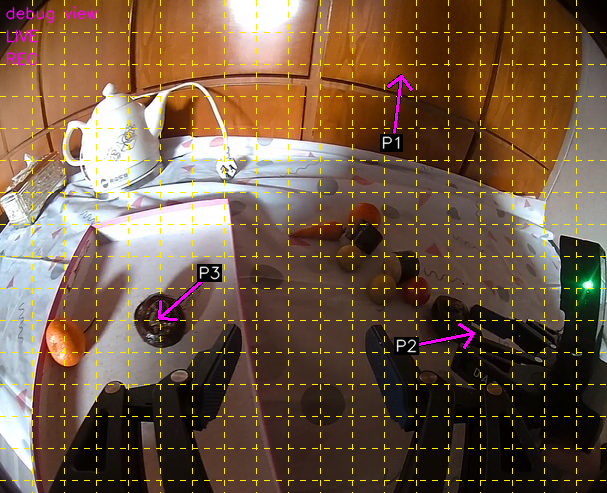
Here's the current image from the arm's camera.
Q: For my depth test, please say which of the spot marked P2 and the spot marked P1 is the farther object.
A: The spot marked P1.
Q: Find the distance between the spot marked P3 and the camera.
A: Around 146 mm.
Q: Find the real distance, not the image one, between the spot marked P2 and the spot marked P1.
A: Around 456 mm.
